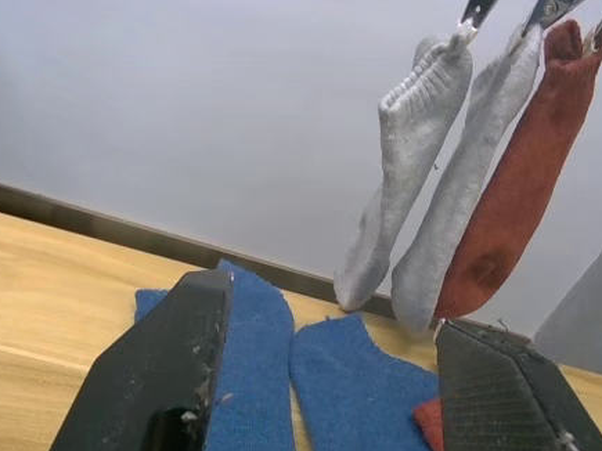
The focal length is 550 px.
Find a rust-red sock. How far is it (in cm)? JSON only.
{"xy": [511, 208], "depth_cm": 31.1}
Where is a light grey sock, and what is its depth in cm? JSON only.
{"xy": [501, 87], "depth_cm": 26.8}
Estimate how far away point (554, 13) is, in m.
0.270
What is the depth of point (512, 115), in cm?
27.8
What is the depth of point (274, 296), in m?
0.378
